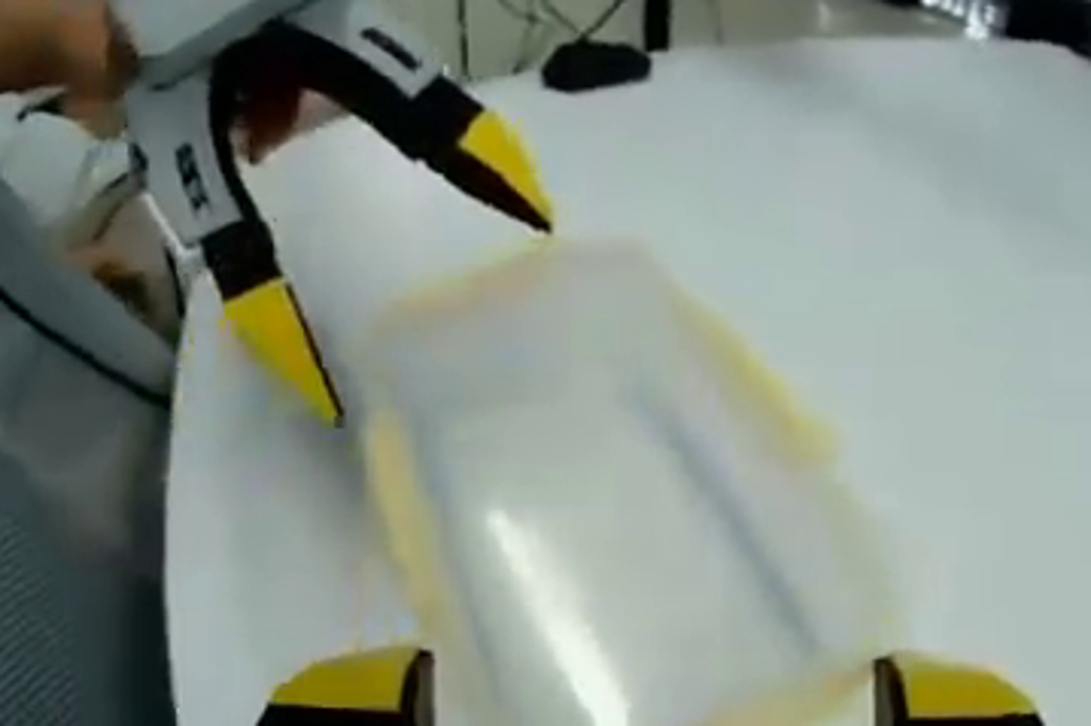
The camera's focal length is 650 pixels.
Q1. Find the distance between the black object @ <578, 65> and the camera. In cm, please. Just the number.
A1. 51.1

